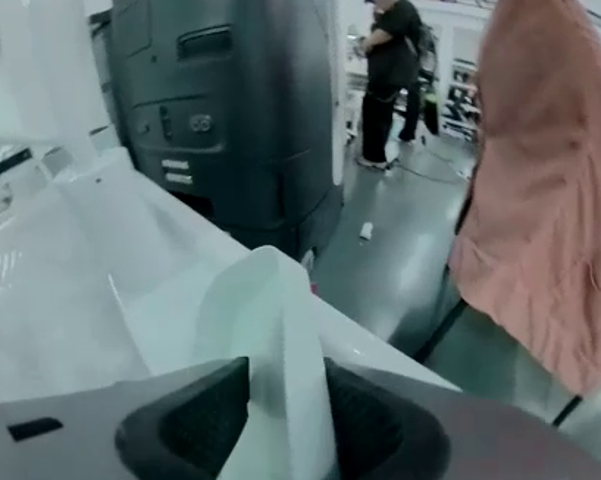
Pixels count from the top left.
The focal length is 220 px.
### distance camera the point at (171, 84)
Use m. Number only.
0.374

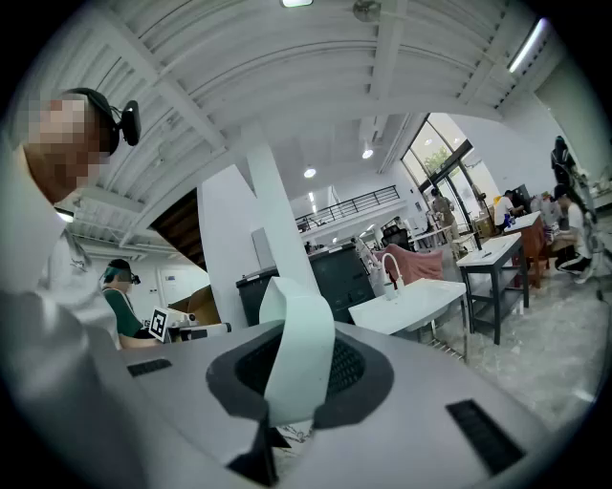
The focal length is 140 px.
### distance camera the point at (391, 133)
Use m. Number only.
4.429

